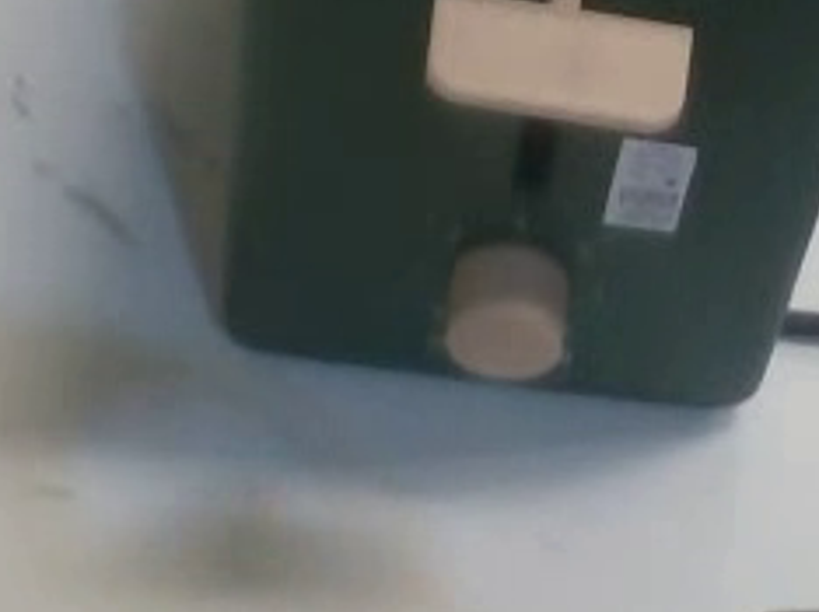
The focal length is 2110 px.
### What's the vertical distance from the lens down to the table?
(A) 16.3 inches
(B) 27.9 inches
(A) 16.3 inches

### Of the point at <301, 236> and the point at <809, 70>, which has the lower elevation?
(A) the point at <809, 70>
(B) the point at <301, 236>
(B) the point at <301, 236>

